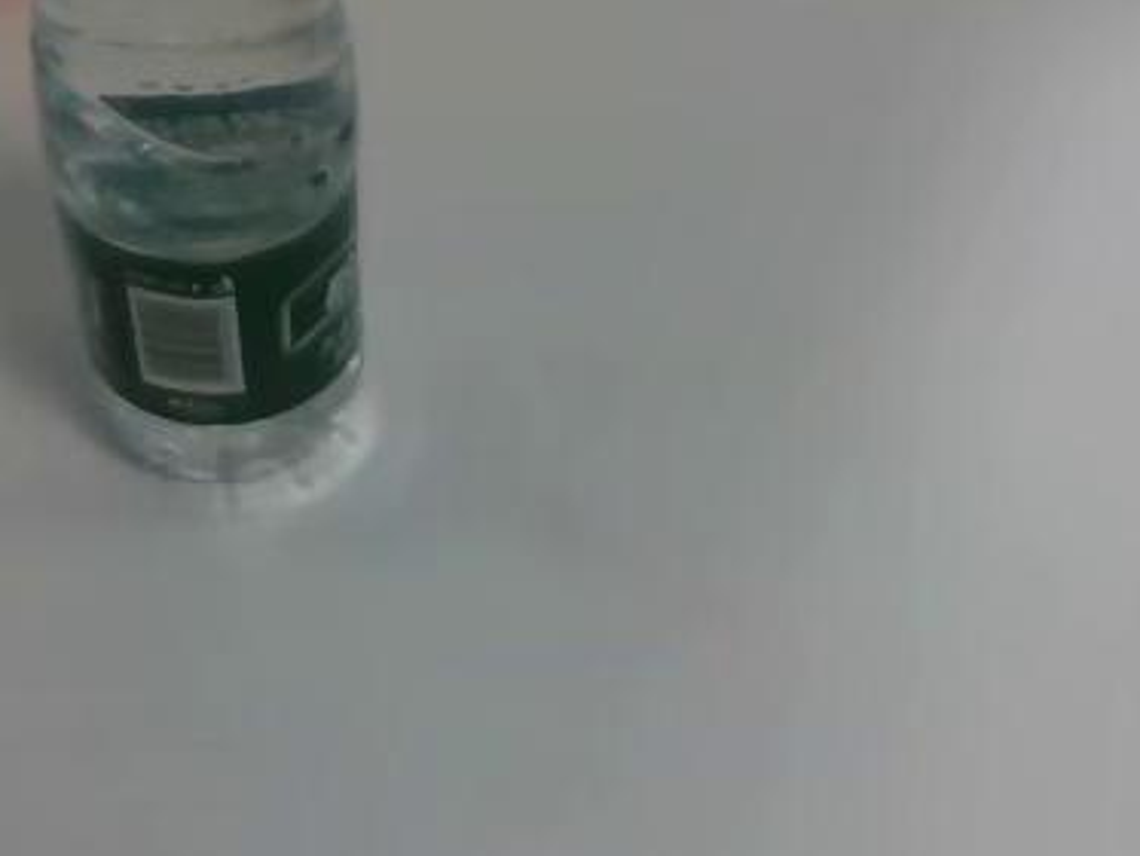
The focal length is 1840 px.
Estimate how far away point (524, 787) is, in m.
0.388
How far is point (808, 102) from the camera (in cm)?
51.8
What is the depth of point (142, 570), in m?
0.409
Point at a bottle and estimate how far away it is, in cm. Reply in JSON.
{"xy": [206, 209], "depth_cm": 34.8}
